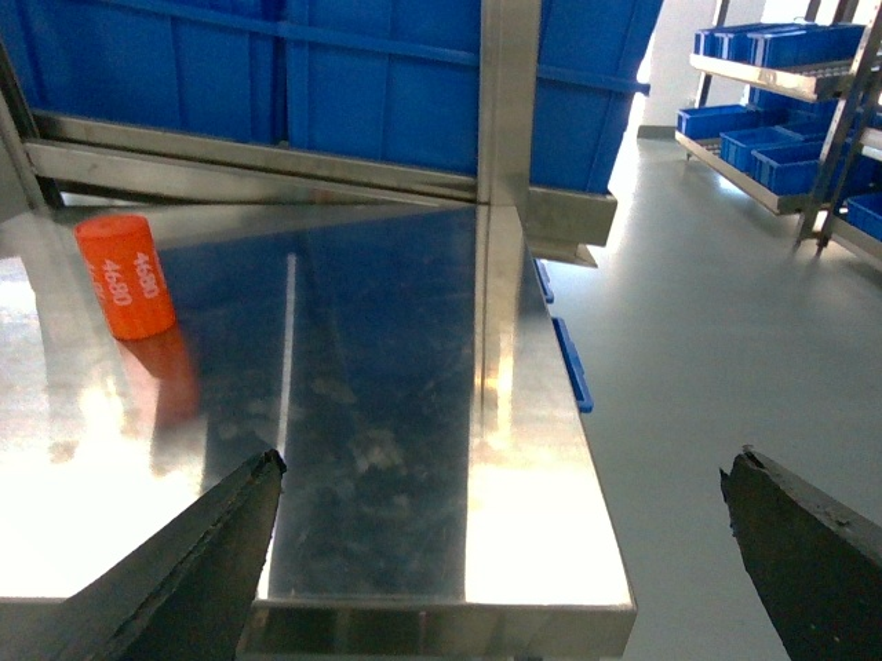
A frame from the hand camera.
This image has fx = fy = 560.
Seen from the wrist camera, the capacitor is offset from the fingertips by 24 cm to the left.
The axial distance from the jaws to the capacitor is 29 cm.
